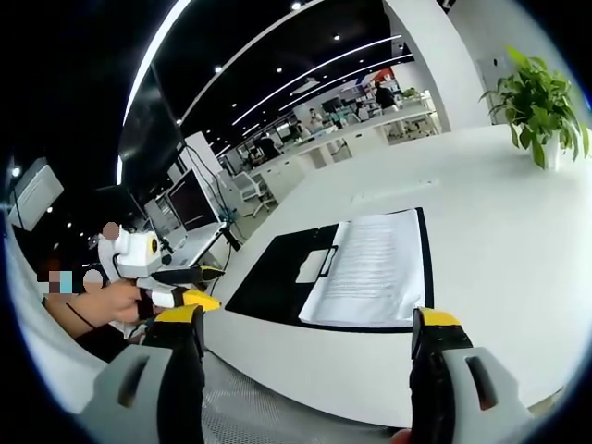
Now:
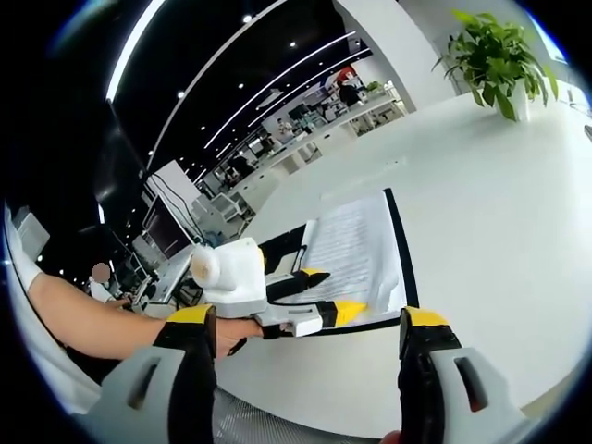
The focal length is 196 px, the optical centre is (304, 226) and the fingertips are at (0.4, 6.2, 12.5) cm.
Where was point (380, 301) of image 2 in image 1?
[402, 309]
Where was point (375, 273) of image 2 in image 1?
[400, 284]
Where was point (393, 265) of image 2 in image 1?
[417, 281]
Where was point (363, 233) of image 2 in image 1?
[393, 245]
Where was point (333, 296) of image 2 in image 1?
[358, 296]
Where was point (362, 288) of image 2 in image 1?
[386, 294]
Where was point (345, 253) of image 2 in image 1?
[374, 260]
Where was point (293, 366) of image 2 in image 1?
[305, 352]
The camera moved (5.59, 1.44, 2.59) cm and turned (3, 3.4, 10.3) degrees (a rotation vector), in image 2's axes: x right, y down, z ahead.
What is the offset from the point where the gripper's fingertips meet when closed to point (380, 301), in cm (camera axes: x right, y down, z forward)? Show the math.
Match in image 1: (402, 309)
Lens distortion: too large to triangulate
Estimated depth ≈ 21.9 cm
Right of the camera ≈ 9.6 cm
Down from the camera ≈ 9.4 cm
Offset = (right, down, depth) − fingertips = (9.6, 9.4, 21.9) − (0.4, 6.2, 12.5) = (9.2, 3.2, 9.4) cm
Is that point where the fingertips would close? no
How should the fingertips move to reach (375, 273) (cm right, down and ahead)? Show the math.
Match in image 1: (400, 284)
Lens distortion: too large to triangulate
Estimated depth ≈ 25.9 cm
Right of the camera ≈ 10.1 cm
Down from the camera ≈ 6.7 cm
Offset = (right, down, depth) − fingertips = (10.1, 6.7, 25.9) − (0.4, 6.2, 12.5) = (9.7, 0.5, 13.4) cm
Is that point where the fingertips would close? no
